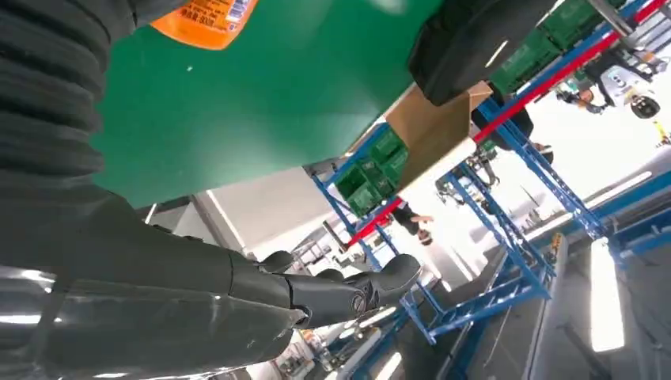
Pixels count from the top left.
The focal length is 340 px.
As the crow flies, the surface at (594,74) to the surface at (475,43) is 3.67 m.
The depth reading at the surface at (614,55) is 3.18 m.
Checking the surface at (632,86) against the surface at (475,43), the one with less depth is the surface at (475,43).
